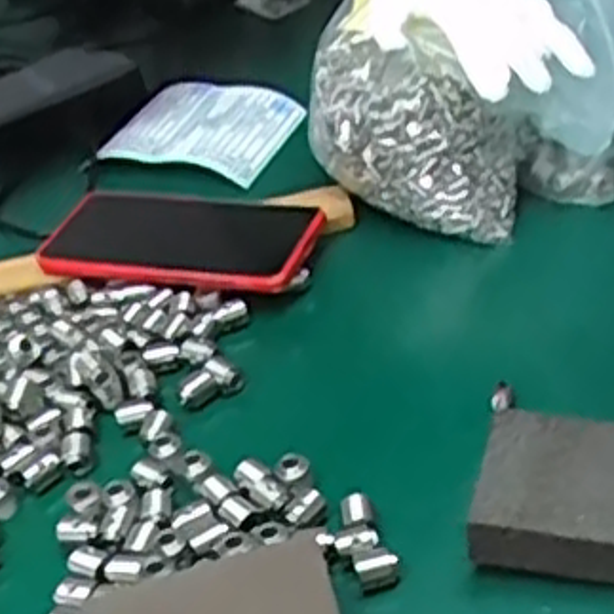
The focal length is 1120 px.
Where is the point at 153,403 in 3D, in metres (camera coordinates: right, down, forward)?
(-0.076, 0.048, 0.556)

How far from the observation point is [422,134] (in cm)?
59.6

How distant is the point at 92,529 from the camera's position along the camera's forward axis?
502 mm

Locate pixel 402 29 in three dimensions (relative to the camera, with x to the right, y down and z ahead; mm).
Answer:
(49, -139, 577)

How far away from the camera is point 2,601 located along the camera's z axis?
0.501m

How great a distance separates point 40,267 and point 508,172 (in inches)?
10.55

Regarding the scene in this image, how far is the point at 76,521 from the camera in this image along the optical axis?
50.4 centimetres

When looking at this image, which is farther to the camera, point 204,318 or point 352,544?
point 204,318

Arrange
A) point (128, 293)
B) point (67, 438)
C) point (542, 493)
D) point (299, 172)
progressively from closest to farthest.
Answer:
point (542, 493)
point (67, 438)
point (128, 293)
point (299, 172)

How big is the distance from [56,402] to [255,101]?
0.886 ft

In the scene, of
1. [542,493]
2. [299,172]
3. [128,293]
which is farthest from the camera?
[299,172]

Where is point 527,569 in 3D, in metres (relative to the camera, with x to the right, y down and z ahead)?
(0.090, 0.107, 0.446)

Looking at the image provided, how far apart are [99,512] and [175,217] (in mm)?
238

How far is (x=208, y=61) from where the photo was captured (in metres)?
0.884

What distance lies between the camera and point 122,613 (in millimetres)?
428

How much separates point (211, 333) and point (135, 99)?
250mm

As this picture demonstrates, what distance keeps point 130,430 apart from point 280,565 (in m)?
0.150

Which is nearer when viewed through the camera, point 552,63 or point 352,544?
point 352,544

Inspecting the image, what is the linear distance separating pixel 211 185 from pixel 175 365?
165 millimetres

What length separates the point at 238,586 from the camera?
432mm

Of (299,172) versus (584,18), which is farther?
(299,172)

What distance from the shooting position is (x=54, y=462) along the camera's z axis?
1.774ft

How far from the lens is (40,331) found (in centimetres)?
61.5
